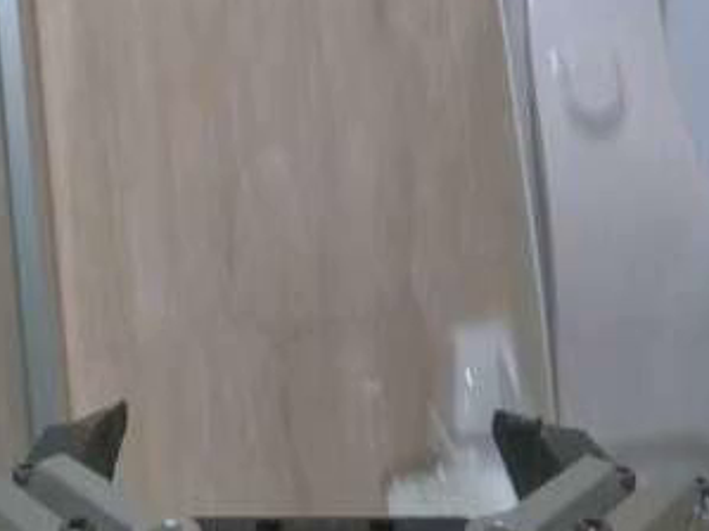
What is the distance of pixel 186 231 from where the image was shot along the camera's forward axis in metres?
0.789

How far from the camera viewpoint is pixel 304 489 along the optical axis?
0.790m

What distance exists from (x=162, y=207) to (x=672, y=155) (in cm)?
50.8

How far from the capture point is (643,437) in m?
0.470

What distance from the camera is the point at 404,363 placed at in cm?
79.5

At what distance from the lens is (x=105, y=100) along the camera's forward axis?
0.785 metres

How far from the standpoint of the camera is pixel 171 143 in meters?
0.788

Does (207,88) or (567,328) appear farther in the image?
(207,88)

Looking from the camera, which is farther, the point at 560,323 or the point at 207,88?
the point at 207,88

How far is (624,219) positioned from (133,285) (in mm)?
509

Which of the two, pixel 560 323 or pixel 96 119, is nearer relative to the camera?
pixel 560 323

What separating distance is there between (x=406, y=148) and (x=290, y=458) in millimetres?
266

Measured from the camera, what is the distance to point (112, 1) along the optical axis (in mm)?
785

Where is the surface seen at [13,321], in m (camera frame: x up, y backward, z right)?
(-0.043, -0.748, -0.346)

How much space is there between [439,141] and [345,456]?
10.23 inches

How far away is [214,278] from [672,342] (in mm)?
465

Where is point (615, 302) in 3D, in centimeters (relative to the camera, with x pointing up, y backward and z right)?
(-1.5, -45.9, 14.7)

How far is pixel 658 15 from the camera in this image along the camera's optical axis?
464mm

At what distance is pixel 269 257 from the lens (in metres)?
0.792

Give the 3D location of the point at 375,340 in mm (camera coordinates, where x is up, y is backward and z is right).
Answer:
(-57, -795, 18)

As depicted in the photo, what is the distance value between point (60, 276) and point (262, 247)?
207 mm
